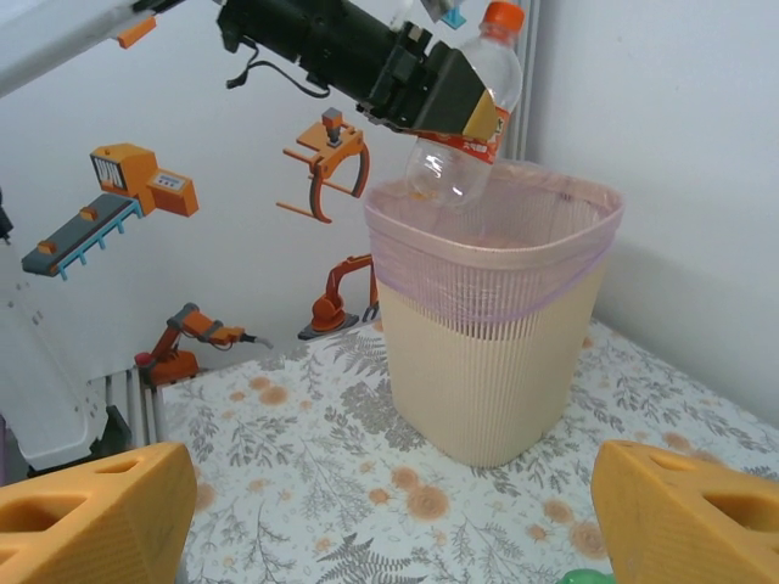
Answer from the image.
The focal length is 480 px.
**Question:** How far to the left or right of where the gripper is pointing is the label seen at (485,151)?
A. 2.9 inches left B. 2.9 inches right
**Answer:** B

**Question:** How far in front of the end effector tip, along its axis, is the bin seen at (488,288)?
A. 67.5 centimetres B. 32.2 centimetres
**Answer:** B

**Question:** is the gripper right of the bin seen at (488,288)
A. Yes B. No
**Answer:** B

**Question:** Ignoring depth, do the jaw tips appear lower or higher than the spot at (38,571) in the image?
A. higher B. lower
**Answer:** A

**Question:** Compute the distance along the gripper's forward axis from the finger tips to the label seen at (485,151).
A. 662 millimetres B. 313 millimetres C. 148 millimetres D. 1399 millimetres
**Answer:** B

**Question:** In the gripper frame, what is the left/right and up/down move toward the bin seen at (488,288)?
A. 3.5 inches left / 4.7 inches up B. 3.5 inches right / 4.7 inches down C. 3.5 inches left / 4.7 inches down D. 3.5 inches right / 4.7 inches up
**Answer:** B

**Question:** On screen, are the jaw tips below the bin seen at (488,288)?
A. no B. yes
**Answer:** B

